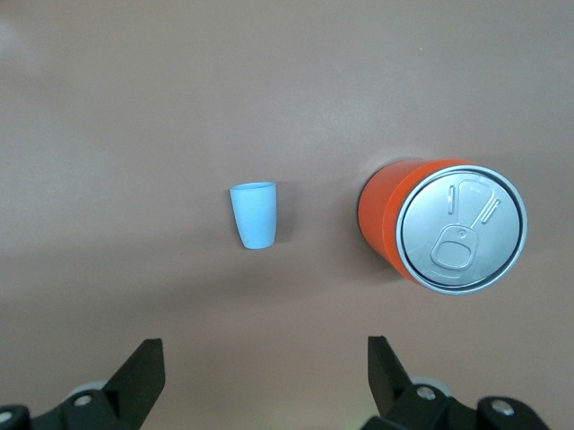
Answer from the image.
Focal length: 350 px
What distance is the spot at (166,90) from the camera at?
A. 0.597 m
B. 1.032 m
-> A
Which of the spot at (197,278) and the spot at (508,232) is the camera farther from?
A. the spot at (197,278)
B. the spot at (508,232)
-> A
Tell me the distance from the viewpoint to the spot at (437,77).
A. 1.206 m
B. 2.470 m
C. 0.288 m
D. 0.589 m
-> D
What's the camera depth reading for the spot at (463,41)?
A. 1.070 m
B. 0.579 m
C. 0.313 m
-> B
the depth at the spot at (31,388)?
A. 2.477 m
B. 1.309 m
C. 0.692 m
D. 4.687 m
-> C
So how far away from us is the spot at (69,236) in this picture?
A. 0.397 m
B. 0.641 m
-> B
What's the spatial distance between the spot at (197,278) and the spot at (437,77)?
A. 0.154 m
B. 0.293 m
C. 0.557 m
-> C
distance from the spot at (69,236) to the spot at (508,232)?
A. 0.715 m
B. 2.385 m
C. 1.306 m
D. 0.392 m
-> A
